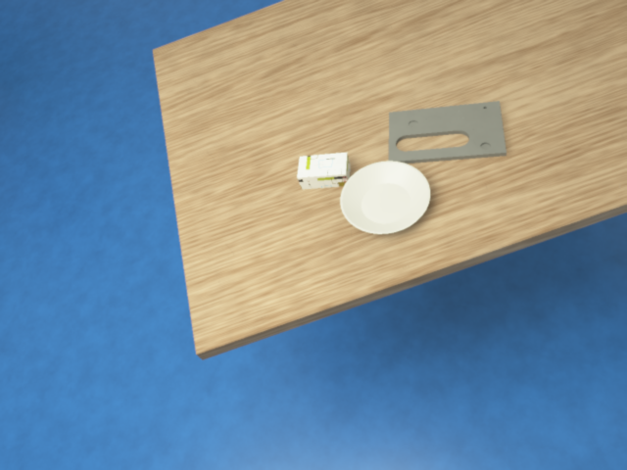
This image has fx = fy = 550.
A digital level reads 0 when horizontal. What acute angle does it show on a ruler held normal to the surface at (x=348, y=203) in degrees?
53 degrees
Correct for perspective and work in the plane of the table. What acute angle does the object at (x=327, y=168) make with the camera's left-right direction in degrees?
5 degrees
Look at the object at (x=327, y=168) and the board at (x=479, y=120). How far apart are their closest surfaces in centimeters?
7.1 centimetres
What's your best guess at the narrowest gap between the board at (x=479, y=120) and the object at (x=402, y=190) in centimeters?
1.9 centimetres
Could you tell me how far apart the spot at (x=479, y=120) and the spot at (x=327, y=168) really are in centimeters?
28.9 centimetres
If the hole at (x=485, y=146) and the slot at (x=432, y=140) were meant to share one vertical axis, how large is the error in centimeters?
9.4 centimetres
